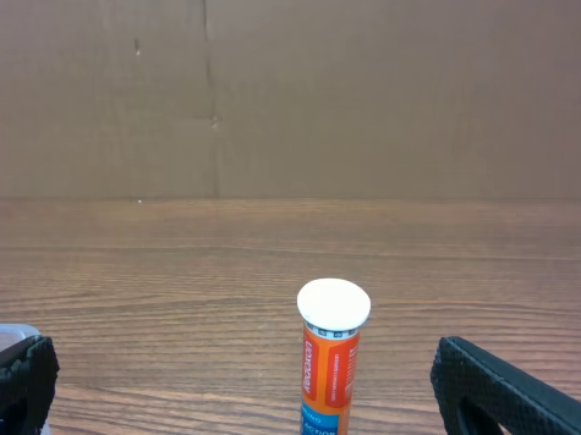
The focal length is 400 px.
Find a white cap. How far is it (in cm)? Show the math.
Pixel: (333, 302)
Edge pixels: (297, 304), (370, 304)
Apparent span = 370 - 297 = 73 px
Actual span: about 3.5 cm
Distance from the camera = focal length * actual span / apparent span = 400 * 3.5 / 73 = 19.2 cm
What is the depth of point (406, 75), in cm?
54.7
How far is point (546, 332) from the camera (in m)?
0.348
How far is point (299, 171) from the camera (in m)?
0.621
